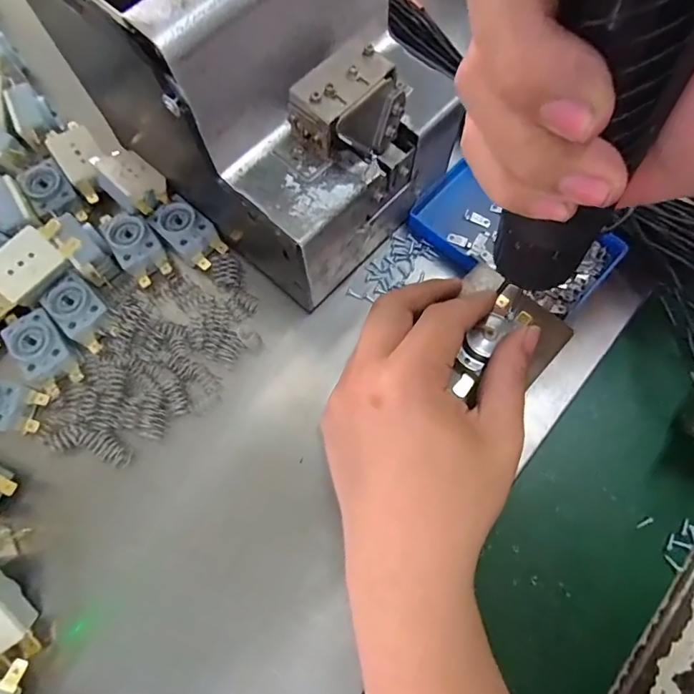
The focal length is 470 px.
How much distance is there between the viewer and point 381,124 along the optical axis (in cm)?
22.0

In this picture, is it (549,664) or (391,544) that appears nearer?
(391,544)

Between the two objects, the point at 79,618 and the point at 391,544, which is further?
the point at 79,618

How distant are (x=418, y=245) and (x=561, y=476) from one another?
16.1 centimetres

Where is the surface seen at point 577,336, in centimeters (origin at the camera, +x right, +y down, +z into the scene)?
(13.6, -0.6, 27.5)

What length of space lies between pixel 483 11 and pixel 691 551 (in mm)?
290

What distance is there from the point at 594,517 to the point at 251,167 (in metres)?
0.26

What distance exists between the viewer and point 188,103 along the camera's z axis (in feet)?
0.59

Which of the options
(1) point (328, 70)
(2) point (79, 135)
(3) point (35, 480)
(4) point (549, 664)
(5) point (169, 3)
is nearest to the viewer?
(5) point (169, 3)

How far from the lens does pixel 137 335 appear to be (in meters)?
0.27

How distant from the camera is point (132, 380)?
266 millimetres

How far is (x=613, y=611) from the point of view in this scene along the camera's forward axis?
0.829 feet

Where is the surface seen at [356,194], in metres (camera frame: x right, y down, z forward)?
(0.004, -0.071, 0.217)

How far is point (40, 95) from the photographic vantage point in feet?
1.02

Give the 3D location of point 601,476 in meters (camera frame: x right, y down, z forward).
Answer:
(0.148, 0.075, 0.270)

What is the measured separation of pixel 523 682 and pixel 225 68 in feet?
1.04

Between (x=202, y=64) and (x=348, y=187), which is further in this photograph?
(x=348, y=187)

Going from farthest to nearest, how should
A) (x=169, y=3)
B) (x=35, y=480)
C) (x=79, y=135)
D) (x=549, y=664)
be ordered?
(x=79, y=135) → (x=35, y=480) → (x=549, y=664) → (x=169, y=3)

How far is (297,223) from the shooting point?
0.691ft

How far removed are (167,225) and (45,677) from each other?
246 millimetres

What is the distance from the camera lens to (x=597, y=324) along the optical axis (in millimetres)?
275

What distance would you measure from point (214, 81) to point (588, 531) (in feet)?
0.96

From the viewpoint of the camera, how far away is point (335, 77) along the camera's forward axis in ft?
0.67
